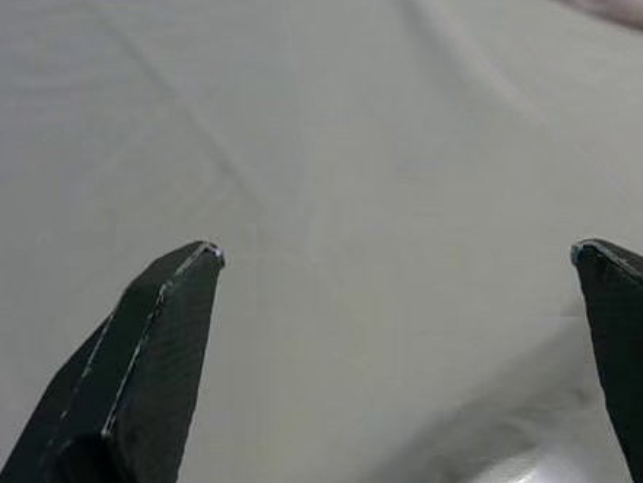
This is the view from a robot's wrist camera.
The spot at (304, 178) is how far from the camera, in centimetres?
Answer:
51.2 cm
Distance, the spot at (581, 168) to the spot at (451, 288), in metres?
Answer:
0.160 m
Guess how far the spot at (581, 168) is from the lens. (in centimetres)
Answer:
49.4 cm
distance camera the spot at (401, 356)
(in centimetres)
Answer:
43.0 cm
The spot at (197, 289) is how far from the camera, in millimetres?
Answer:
103 mm
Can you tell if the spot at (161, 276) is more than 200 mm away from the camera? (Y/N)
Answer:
N
